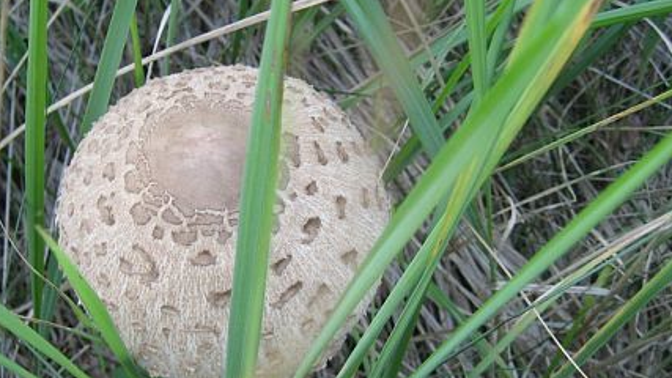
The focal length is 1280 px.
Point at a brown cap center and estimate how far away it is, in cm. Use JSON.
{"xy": [199, 156], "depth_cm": 47.2}
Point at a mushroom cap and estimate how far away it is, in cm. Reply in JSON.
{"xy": [192, 221], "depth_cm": 45.8}
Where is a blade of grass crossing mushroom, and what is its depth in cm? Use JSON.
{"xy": [107, 329], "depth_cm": 42.3}
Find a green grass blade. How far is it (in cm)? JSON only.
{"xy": [518, 284], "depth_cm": 37.7}
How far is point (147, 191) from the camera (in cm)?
46.6
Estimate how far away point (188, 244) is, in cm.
45.4
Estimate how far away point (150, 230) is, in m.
0.459
